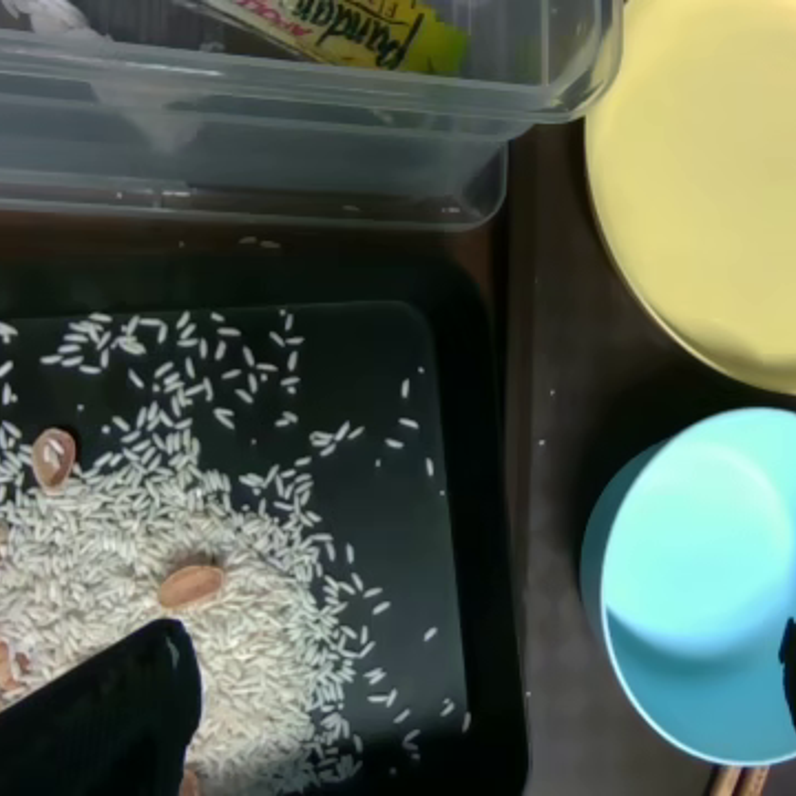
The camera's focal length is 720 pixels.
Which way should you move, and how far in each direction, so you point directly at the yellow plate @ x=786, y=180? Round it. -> 13 centimeters right, 2 centimeters up
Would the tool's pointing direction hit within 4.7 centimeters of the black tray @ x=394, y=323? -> yes
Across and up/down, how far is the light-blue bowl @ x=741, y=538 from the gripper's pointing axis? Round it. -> 10 centimeters right, 11 centimeters down
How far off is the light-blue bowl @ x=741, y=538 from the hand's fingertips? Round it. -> 22 centimeters
